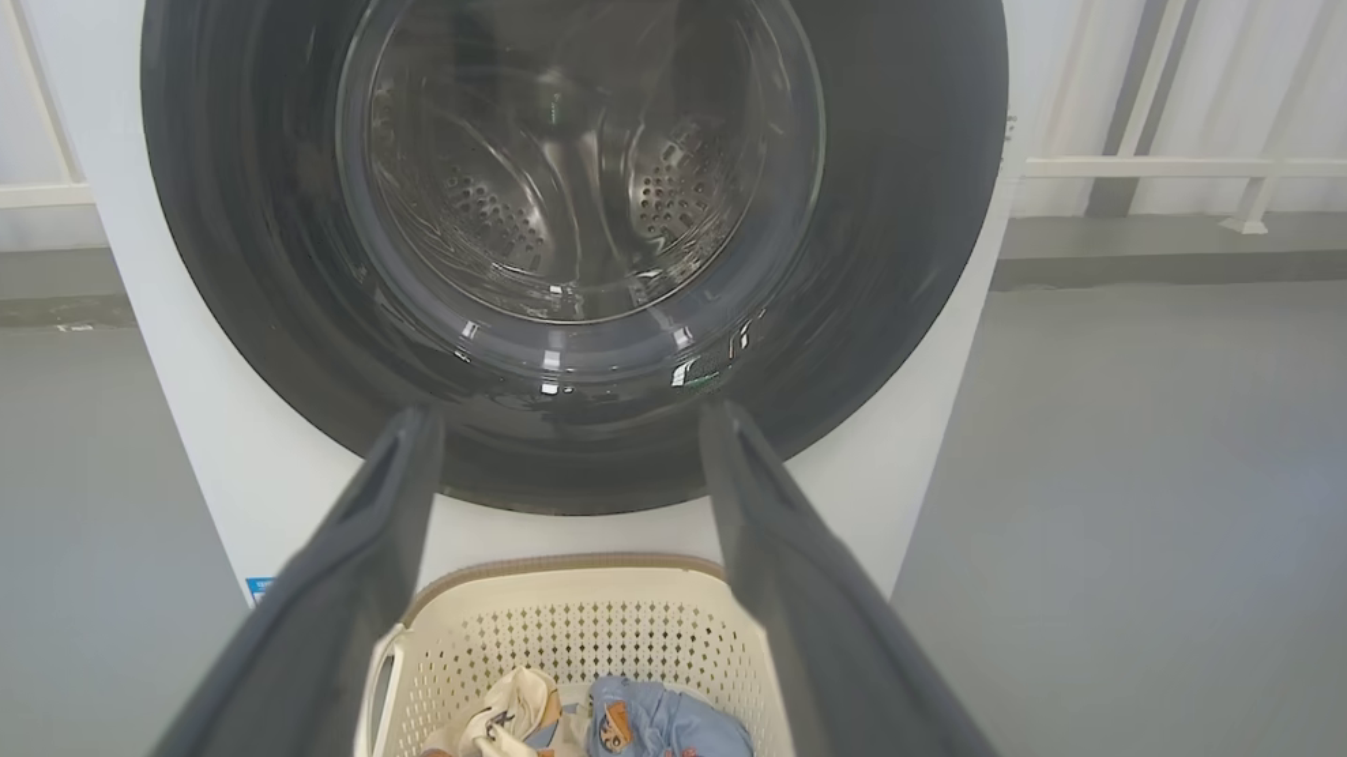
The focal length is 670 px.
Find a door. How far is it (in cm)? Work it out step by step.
Position in the image: (263, 168)
Opposite edges: (153, 172), (993, 172)
Size in pixels = 993 - 153 = 840 px
Physical size: about 46.3 cm
Depth = focal length * physical size / size in pixels = 670 * 46.3 / 840 = 36.9 cm
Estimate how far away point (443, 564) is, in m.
0.54
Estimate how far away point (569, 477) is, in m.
0.47
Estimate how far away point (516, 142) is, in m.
0.45
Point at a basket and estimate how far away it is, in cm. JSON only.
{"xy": [590, 631], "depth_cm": 56.4}
